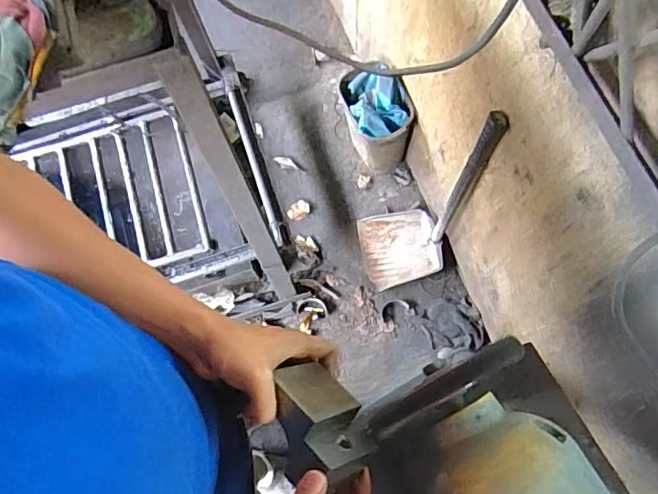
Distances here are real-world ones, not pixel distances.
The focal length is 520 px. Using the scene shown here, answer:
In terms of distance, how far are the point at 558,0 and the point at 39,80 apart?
1.877ft

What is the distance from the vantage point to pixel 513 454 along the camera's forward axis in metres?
0.39

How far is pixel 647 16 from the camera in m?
0.53

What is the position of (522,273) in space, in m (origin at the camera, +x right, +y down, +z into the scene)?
(0.392, 0.057, 1.032)

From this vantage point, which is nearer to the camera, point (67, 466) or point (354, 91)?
point (67, 466)

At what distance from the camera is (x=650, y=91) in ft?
1.85

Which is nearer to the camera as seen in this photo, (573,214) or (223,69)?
(573,214)

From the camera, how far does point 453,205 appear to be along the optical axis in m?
1.17

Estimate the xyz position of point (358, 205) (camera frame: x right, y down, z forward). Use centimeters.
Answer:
(9.0, -11.9, 152.5)

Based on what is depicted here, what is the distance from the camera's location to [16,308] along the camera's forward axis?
228 mm

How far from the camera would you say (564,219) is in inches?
32.01

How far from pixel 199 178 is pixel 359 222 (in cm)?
48.4

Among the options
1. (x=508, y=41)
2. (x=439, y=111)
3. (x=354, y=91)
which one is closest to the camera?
(x=508, y=41)

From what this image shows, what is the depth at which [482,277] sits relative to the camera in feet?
4.11

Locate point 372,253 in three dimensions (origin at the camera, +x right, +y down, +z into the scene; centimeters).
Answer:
(12.8, 2.3, 146.4)

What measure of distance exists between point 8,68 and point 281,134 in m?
1.11

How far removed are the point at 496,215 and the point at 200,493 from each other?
2.786 feet

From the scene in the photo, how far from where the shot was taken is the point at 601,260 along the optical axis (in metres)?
0.75

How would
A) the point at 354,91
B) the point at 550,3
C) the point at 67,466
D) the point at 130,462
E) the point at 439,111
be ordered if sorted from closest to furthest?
the point at 67,466 → the point at 130,462 → the point at 550,3 → the point at 439,111 → the point at 354,91

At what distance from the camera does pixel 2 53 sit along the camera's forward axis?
1.580ft

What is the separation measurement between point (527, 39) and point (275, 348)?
0.61m

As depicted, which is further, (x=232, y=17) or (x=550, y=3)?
(x=232, y=17)

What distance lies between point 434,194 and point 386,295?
0.999ft
